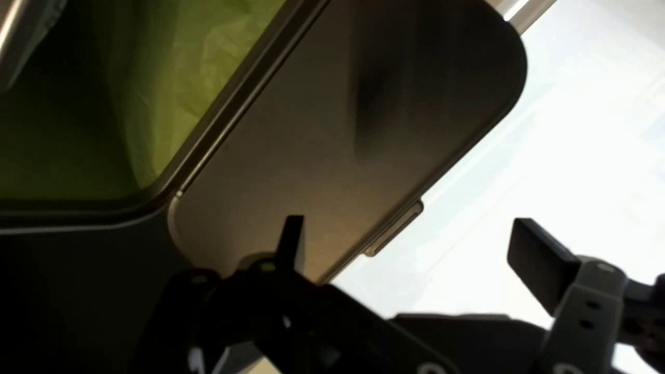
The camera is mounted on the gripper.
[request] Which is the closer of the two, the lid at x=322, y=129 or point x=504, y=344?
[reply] Point x=504, y=344.
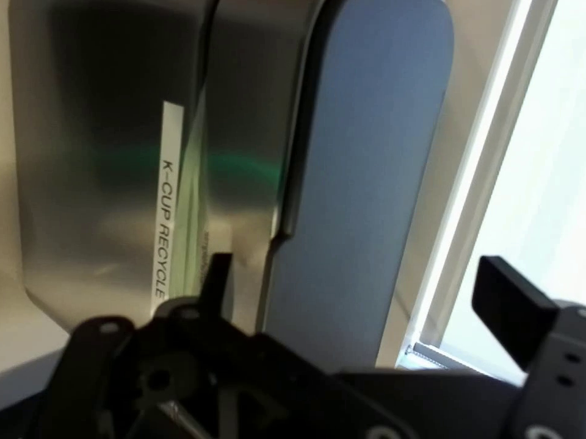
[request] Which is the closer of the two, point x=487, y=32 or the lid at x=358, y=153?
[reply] The lid at x=358, y=153.
